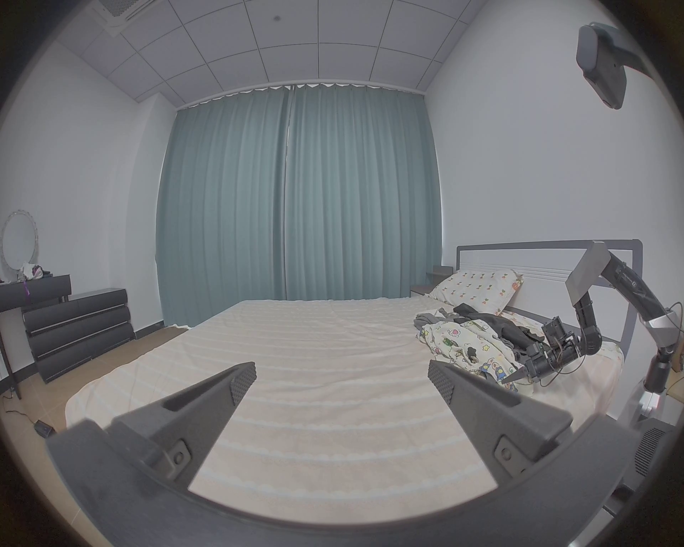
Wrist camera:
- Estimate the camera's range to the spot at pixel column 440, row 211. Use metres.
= 1.83
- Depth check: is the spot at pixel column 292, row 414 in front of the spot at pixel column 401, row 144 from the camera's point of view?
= yes
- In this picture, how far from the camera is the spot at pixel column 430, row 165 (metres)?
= 1.78
